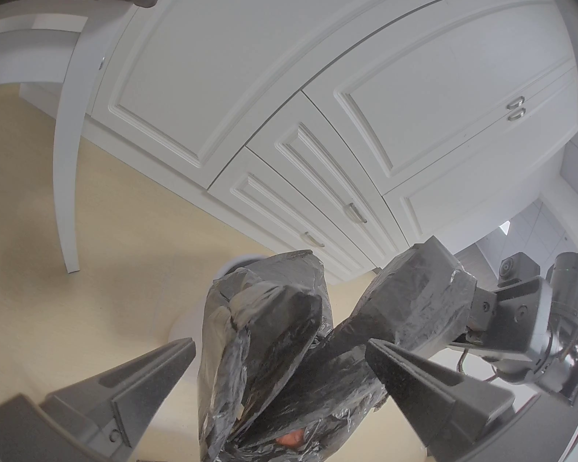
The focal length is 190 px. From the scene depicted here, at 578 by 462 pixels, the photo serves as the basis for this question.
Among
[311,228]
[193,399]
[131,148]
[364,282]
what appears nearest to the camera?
[193,399]

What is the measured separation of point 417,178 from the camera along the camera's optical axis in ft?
1.746

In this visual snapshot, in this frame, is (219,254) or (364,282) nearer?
(219,254)

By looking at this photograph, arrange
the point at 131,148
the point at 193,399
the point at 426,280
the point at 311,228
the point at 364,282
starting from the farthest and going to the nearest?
the point at 364,282 → the point at 311,228 → the point at 131,148 → the point at 193,399 → the point at 426,280

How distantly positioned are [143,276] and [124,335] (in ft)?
0.437

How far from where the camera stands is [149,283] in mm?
338

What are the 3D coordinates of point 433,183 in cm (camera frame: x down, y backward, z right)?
(-16.8, -54.5, 48.6)

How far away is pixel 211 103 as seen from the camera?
0.362 m

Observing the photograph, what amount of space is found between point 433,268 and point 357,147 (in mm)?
429

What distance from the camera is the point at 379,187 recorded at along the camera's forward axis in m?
0.554

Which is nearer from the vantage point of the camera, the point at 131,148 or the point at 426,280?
the point at 426,280

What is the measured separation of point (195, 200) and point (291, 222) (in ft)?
1.048

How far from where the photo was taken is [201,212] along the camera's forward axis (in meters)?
0.572

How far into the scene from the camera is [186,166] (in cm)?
46.2

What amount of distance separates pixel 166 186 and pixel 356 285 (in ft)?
4.304

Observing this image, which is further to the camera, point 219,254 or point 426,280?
point 219,254

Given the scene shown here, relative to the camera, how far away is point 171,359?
63mm

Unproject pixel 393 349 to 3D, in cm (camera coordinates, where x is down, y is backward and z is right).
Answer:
(5.6, -7.5, 5.2)

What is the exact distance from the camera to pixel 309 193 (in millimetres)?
558

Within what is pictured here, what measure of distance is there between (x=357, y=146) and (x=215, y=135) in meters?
0.355

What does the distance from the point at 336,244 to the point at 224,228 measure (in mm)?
425

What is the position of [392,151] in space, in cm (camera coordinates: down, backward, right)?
(-22.3, -47.0, 28.5)

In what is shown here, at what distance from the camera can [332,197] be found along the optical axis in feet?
1.876
